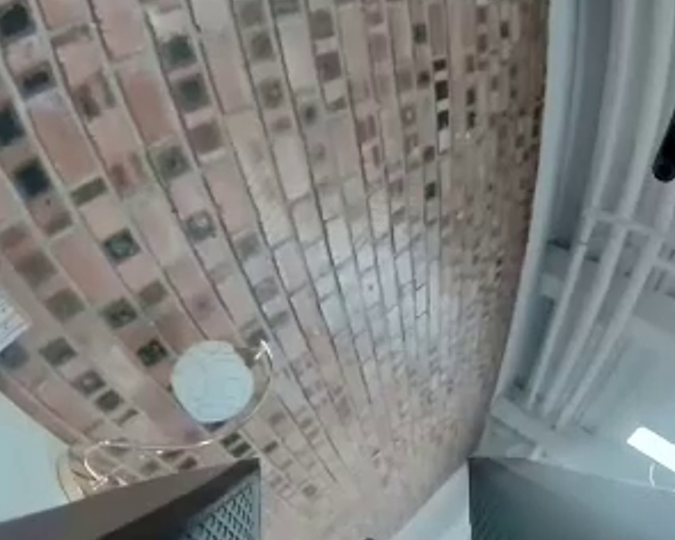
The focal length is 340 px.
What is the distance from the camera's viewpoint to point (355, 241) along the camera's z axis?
75.7 centimetres

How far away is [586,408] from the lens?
221.9cm

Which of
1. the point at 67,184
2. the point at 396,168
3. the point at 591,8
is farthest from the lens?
the point at 591,8

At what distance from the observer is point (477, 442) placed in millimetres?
2687

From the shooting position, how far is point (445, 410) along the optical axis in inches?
65.75

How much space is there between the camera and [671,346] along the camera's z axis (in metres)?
1.250

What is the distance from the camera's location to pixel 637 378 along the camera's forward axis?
5.852 feet

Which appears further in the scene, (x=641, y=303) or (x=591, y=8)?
(x=641, y=303)

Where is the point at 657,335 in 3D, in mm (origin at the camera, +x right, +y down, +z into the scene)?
(1604, 318, 1298)

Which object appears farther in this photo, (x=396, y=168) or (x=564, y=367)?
(x=564, y=367)

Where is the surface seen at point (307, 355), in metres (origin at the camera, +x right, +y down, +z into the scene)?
(-0.074, 0.206, 0.816)

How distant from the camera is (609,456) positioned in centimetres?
181.6

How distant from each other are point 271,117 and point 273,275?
0.285m

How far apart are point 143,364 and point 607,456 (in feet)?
9.255

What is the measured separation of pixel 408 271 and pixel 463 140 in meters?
0.383

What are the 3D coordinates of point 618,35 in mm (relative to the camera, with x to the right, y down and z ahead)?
(908, -804, 806)

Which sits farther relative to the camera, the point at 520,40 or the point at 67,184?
the point at 520,40

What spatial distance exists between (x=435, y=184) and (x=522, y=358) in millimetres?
1959

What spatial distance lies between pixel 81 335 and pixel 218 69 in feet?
1.452

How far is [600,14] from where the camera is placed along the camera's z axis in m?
1.104

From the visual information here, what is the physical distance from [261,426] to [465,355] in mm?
1048

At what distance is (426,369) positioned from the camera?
129.0cm

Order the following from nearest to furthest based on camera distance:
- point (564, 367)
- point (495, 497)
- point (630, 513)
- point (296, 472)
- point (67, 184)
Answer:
point (630, 513) → point (495, 497) → point (67, 184) → point (296, 472) → point (564, 367)
